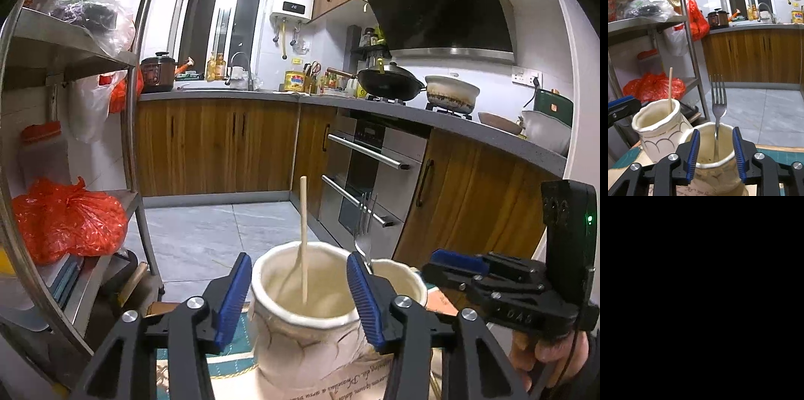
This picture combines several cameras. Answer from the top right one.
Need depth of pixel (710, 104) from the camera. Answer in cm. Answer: Roughly 147.9 centimeters from the viewpoint.
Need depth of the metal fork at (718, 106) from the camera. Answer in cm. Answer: Roughly 17.7 centimeters from the viewpoint.
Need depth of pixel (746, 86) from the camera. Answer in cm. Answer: Roughly 160.8 centimeters from the viewpoint.
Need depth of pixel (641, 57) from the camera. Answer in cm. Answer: Roughly 76.8 centimeters from the viewpoint.
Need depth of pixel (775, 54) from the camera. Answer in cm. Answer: Roughly 123.6 centimeters from the viewpoint.
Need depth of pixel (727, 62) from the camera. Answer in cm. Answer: Roughly 156.3 centimeters from the viewpoint.
